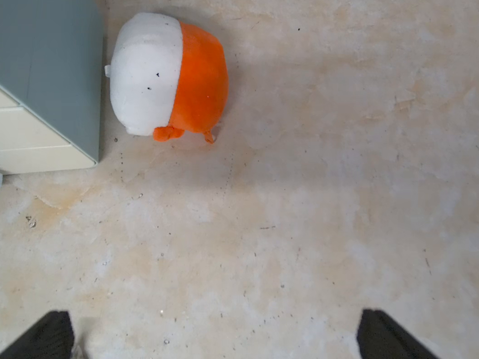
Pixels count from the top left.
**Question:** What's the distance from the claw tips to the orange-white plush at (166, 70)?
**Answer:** 160 millimeters.

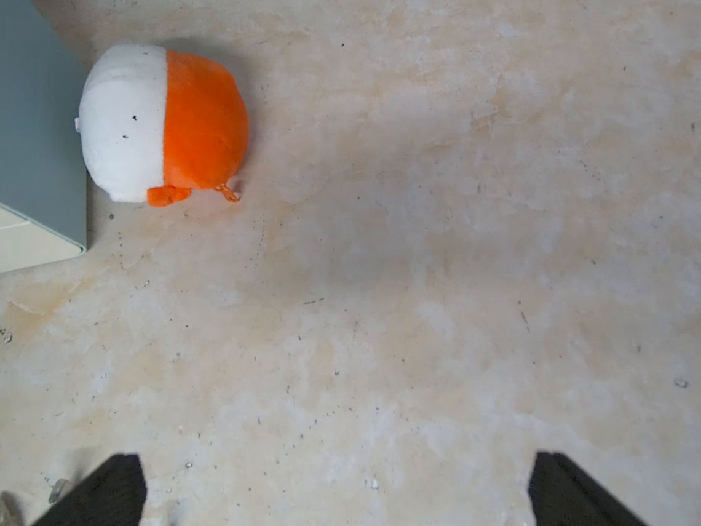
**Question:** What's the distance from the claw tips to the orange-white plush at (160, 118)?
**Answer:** 193 millimeters.

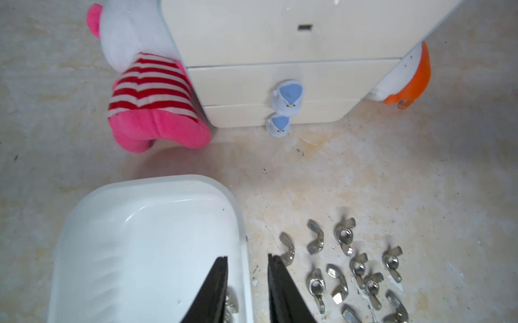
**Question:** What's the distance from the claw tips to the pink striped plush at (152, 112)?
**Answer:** 157 millimeters.

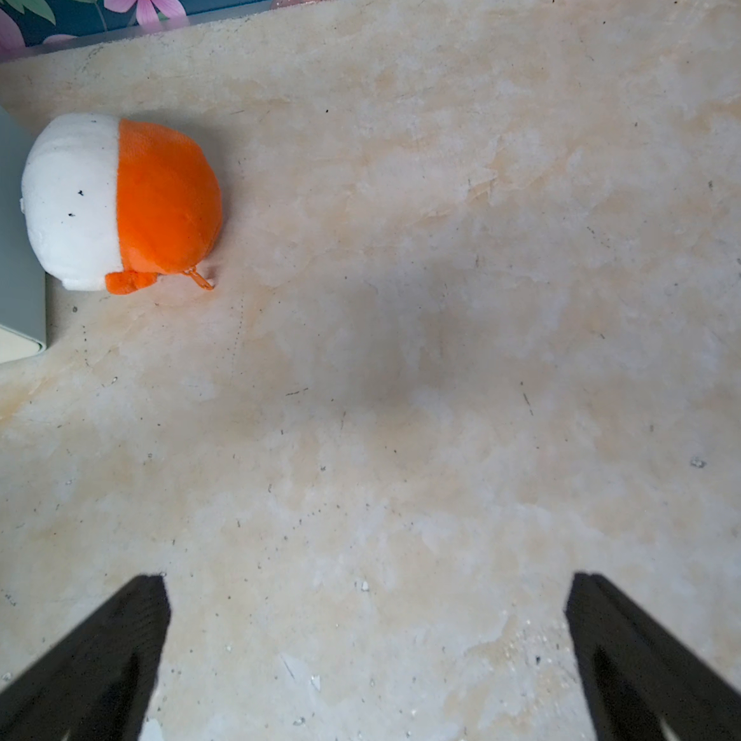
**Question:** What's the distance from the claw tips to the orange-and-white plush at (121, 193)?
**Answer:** 201 millimeters.

